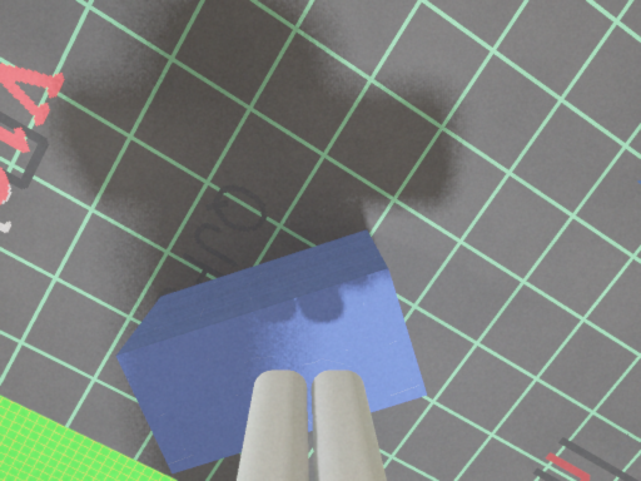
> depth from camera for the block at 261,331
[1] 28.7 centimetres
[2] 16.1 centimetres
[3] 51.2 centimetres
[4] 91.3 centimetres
2
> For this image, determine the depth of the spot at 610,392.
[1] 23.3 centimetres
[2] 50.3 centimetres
1
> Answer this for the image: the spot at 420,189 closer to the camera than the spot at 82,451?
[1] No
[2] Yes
2
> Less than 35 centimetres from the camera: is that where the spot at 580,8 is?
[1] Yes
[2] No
1
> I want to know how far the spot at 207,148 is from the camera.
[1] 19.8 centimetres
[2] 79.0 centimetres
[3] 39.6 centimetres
1
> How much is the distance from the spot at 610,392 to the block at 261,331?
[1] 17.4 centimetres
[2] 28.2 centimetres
1
